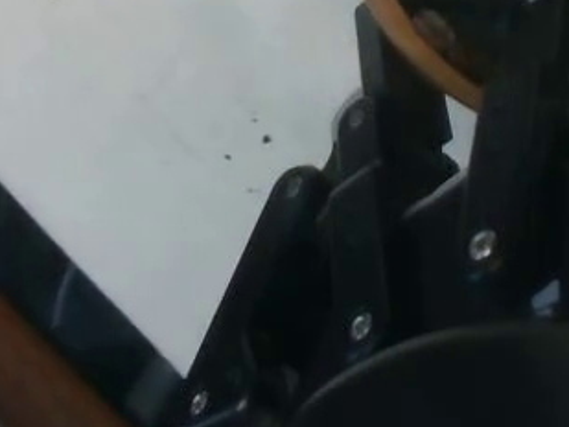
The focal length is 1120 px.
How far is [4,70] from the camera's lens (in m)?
0.610

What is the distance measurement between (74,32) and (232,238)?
0.146m

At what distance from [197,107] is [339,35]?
10.6 cm

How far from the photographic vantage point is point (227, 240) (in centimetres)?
63.1

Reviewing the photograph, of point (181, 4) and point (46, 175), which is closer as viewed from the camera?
point (181, 4)

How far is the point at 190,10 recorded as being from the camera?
0.512m

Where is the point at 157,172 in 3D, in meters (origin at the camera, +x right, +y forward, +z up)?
(-0.070, 0.614, 0.023)

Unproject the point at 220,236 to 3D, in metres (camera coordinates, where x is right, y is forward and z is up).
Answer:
(-0.036, 0.631, -0.013)

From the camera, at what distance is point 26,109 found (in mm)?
626

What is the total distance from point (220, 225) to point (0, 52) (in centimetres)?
15.1

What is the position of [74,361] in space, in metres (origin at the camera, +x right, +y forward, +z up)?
(-0.177, 0.949, -0.125)

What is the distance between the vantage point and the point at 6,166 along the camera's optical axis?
2.231 feet

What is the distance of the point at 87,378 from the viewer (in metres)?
0.953

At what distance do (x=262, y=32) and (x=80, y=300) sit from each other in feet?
1.350

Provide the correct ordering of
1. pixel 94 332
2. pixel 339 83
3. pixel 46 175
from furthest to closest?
pixel 94 332
pixel 46 175
pixel 339 83

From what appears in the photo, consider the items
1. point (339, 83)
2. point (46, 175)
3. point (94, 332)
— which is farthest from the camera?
point (94, 332)

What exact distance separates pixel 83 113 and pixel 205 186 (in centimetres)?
7.7

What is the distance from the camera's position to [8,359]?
965mm

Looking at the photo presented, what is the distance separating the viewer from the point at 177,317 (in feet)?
2.355

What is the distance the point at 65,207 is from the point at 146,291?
7.7 centimetres

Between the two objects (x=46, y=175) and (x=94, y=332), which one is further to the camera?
(x=94, y=332)

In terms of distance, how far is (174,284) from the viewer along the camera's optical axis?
0.691m
